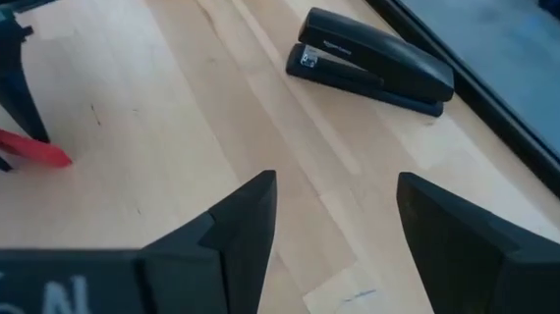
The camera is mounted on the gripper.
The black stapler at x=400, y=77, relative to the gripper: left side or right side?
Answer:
Right for the black stapler at x=400, y=77.
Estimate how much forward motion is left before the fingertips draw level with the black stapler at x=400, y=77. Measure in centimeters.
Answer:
Estimated 18.8 cm.
